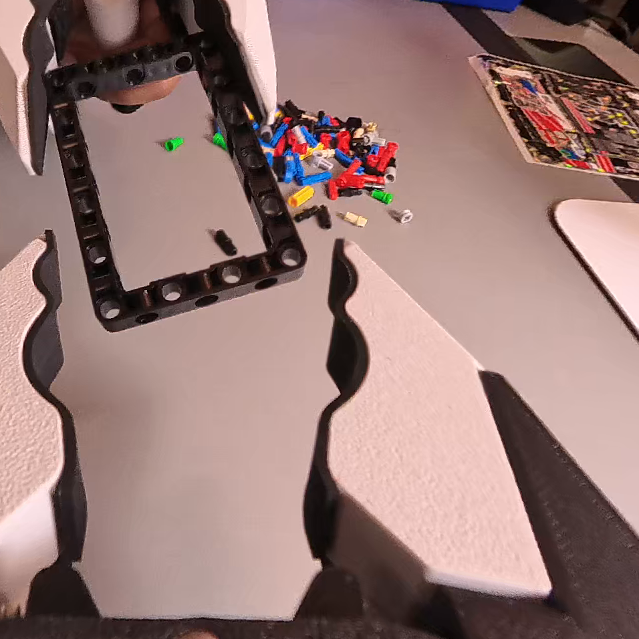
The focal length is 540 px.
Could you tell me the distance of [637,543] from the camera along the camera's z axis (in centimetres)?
7.6

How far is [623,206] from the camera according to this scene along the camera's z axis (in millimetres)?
408

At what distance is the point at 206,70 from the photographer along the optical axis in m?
0.159

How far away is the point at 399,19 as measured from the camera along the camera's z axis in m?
0.545

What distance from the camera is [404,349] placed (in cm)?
10.0

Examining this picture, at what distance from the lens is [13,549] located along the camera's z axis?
0.060 m

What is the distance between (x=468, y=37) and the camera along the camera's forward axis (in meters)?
0.556

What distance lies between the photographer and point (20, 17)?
0.460 ft

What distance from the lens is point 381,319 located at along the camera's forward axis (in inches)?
4.20
